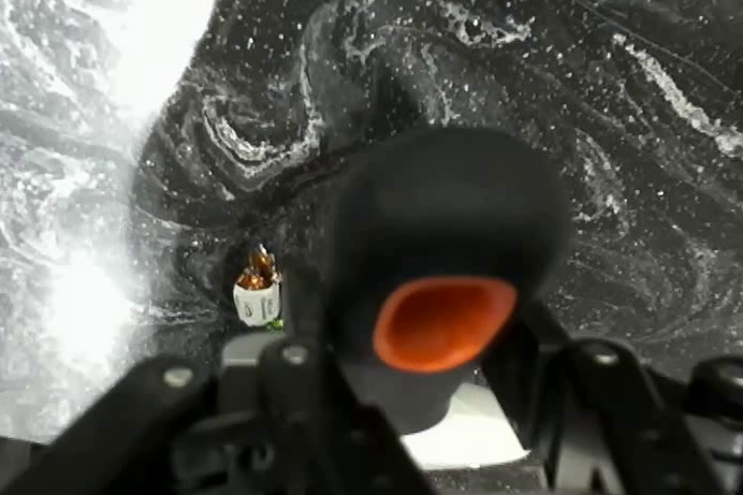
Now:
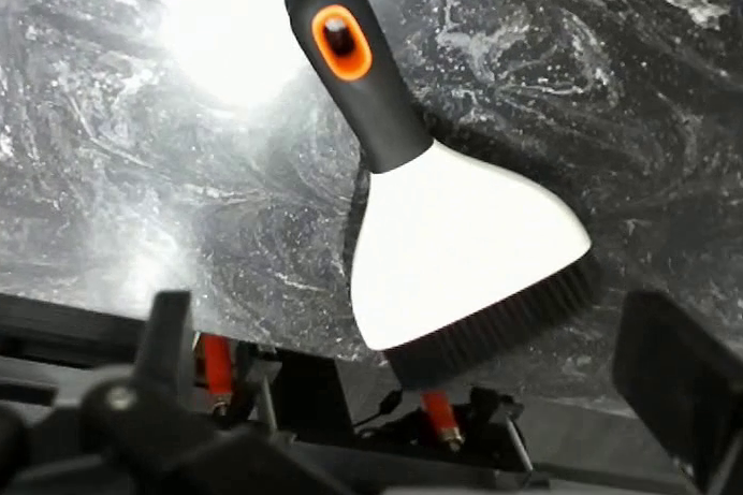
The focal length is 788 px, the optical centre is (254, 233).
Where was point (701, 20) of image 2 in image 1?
[728, 150]
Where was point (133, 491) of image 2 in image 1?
on the gripper
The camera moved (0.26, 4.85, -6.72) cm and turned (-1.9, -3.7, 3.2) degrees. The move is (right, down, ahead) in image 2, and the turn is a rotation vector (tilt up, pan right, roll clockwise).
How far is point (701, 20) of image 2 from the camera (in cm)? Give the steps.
Same point in image 1: (728, 150)
Lens distortion: small
Corrected for the turn = (728, 150) rotated by (1.9, 3.7, -3.2) degrees = (796, 90)
Disparity in x = 796 − 701 = 95 px
Pixels from centre = 796 − 254 = 542 px
Depth = (focal length × move right − pixels from centre × move ahead) ÷ disparity = (788 × 0.26 − 542 × (-6.72)) ÷ 95 = (204.88 − (-3642.24)) ÷ 95 = 3847.12 ÷ 95 = 40.5 cm
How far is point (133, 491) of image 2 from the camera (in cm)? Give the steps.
Same point in image 1: it moves with the camera, so can't triangulate
Depth by eye ≈ 10.6 cm
